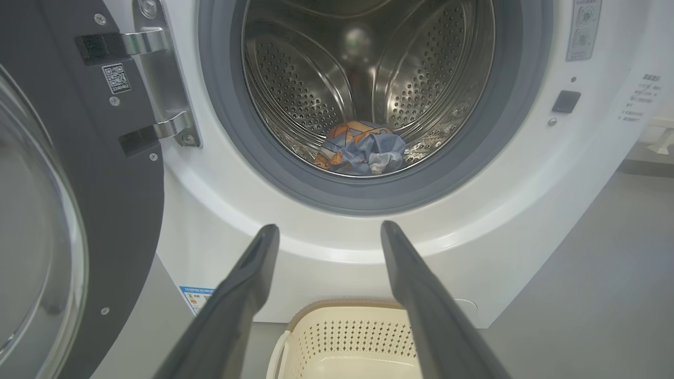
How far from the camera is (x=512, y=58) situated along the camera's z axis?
0.790 feet

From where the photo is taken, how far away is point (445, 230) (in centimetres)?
35.3

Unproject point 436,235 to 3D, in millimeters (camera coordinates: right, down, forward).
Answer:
(139, 71, 358)

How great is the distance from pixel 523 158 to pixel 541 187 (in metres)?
0.04

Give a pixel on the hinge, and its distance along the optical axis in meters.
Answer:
[163, 79], 0.231 meters

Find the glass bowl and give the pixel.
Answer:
(37, 237)

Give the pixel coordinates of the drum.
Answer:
(368,68)

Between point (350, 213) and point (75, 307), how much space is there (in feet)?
0.89

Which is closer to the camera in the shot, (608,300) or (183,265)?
(183,265)

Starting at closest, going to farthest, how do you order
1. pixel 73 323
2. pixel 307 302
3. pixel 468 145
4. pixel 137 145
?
pixel 73 323 → pixel 137 145 → pixel 468 145 → pixel 307 302

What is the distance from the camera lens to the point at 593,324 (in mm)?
514

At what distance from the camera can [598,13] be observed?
204 millimetres

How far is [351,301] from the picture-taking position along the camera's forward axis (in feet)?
1.35

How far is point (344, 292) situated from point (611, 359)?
0.54 meters

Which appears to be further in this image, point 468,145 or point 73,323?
point 468,145

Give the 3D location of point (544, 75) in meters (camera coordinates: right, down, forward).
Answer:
(0.200, -0.106, 0.239)

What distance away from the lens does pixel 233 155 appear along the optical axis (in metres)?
0.29

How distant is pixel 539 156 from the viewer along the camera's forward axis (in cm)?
28.6

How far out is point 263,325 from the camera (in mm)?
494

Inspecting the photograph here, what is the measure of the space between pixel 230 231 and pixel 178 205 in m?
0.07
